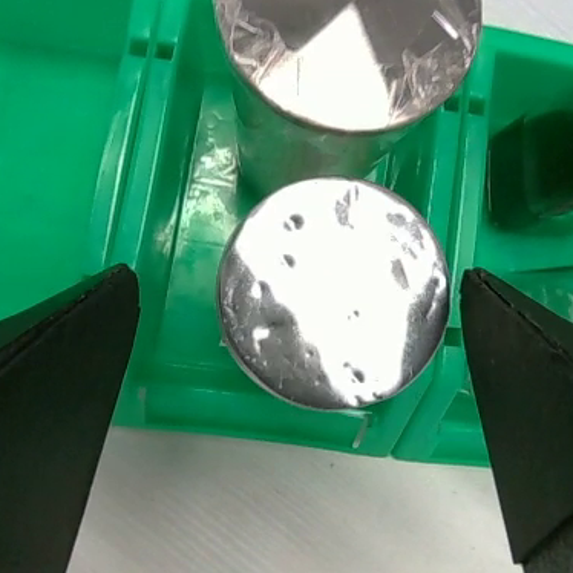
### Determine whether the green tray at x=36, y=114 is within 4 inches of the end-effector fingertips.
no

